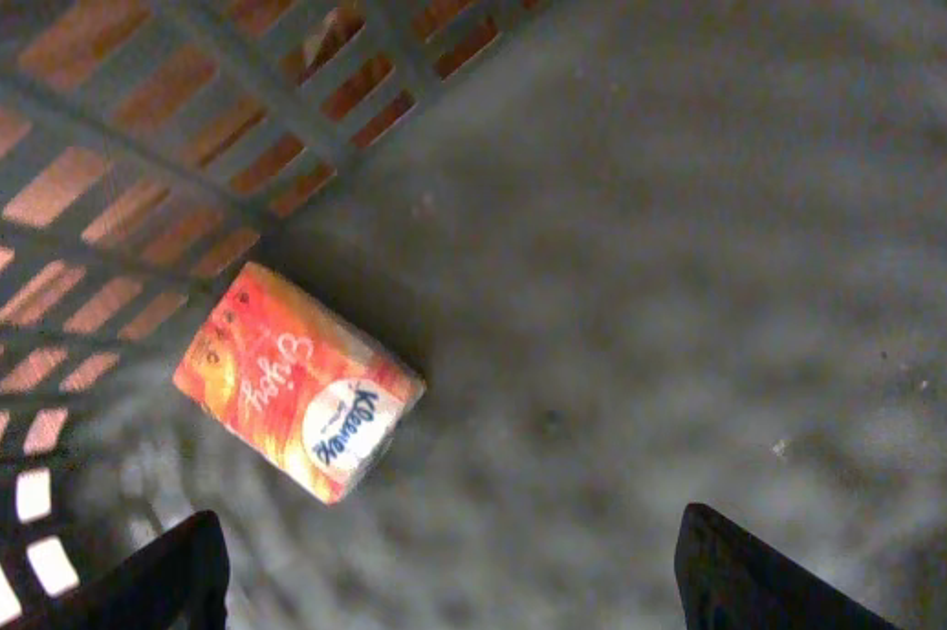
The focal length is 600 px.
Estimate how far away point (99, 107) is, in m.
0.137
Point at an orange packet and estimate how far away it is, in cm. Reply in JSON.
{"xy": [290, 376], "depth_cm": 19.9}
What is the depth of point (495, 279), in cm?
21.7
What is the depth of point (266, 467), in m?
0.229
